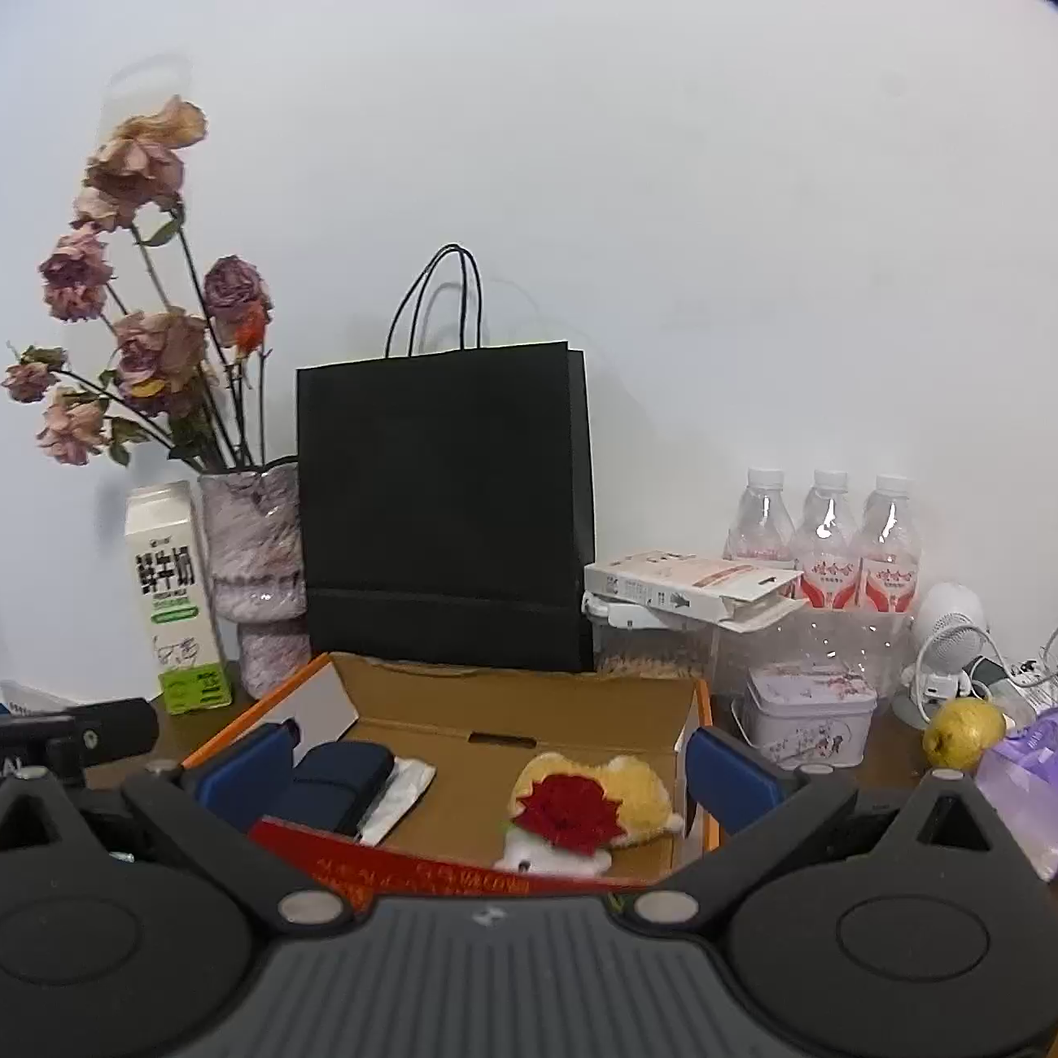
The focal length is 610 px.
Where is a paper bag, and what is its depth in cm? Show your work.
Position in the image: (446, 504)
Edge pixels: (440, 353), (453, 665)
Apparent span = sqrt((453 - 440)^2 + (665 - 353)^2) = 312 px
Actual span ≈ 25.6 cm
Depth = focal length * actual span / apparent span = 610 * 25.6 / 312 = 50.1 cm
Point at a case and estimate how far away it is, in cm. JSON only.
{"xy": [336, 778], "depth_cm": 39.2}
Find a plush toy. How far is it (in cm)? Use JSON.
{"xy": [633, 794], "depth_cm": 35.1}
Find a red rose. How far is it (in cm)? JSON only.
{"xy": [568, 810], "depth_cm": 30.0}
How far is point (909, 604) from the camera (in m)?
0.446
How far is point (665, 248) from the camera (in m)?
0.465
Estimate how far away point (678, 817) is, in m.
0.353
